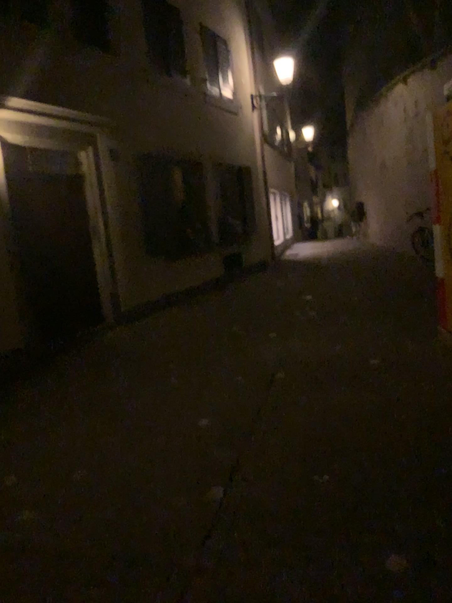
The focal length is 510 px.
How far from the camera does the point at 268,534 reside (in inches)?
91.6

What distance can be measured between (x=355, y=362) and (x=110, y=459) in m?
2.35

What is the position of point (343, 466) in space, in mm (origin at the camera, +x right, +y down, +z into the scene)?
(664, 958, 2838)

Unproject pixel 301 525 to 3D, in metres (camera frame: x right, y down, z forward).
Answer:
(0.36, 1.07, 2.36)

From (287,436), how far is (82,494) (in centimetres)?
132

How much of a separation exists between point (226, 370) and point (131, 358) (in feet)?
3.26

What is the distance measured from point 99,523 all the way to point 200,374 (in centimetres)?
197

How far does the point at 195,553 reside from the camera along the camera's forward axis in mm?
2289

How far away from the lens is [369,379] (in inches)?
161

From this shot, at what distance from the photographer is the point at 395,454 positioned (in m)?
2.88

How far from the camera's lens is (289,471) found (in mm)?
2875

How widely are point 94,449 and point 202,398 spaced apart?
3.12 feet

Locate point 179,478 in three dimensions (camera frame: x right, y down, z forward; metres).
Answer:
(-0.27, 1.06, 2.94)

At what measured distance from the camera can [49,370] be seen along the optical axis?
4.72m

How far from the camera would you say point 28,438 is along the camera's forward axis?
3.55m

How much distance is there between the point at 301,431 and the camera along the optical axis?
3363 mm

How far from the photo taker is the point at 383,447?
2982 mm
